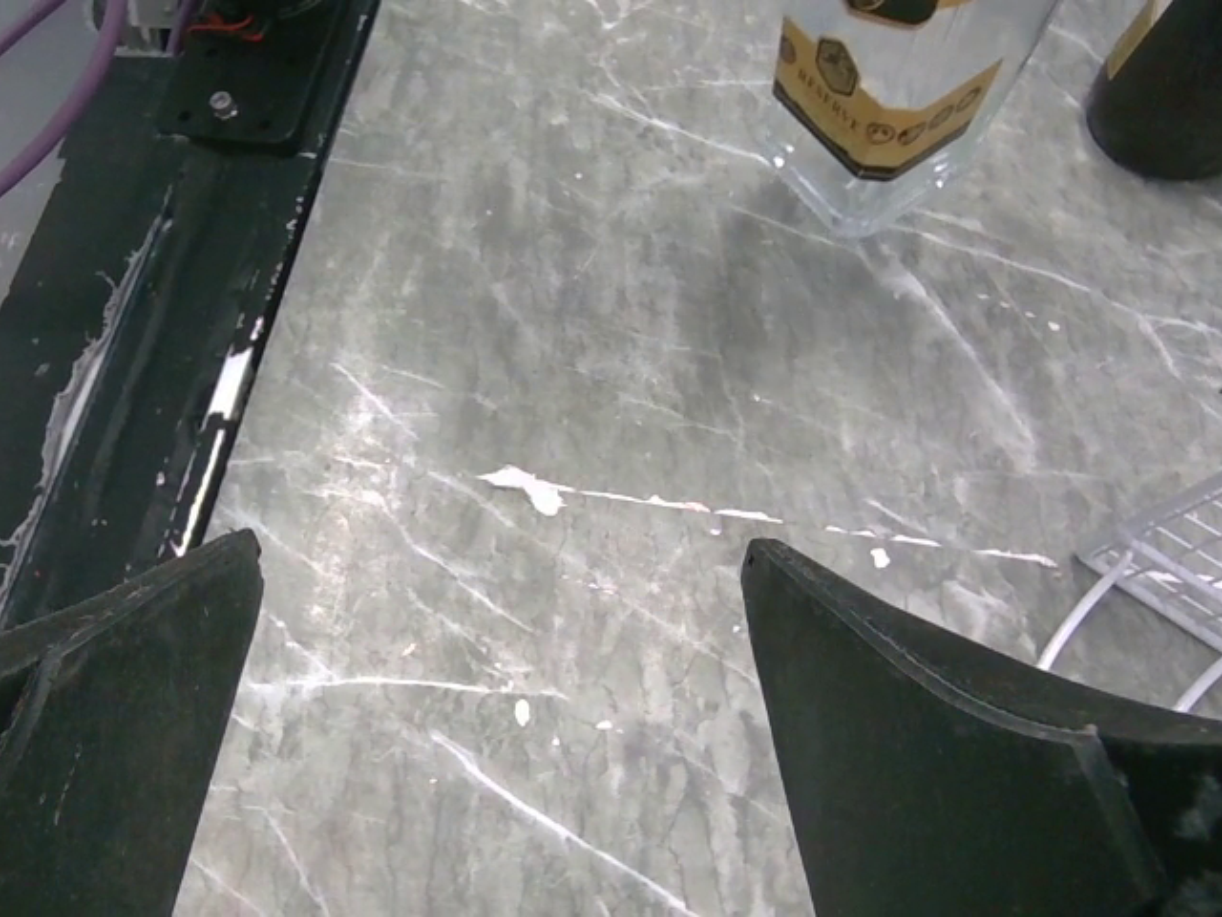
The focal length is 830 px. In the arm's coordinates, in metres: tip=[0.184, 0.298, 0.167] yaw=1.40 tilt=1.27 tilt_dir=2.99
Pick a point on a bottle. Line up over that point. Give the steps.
Bottle: at (1207, 81)
Going straight down, the gripper lands at: (534, 679)
Gap right in the picture ≈ 0.263 m
Gap up in the picture ≈ 0.218 m
Picture right, in the arm's axes = (cos(yaw), sin(yaw)) = (cos(1.40), sin(1.40)) = (0.170, 0.985)
Picture up, in the arm's axes = (-sin(yaw), cos(yaw)) = (-0.985, 0.170)
Move = gap right × picture right + gap up × picture up = 0.263 × (0.170, 0.985) + 0.218 × (-0.985, 0.170) = (-0.170, 0.296) m
Goal = tip + move = (0.184, 0.298) + (-0.170, 0.296) = (0.014, 0.594) m
Distance to move = √((-0.170)² + 0.296²) = 0.341 m
Lined up to begin with (within 0.02 m)? 0.341 ≥ 0.02, so no
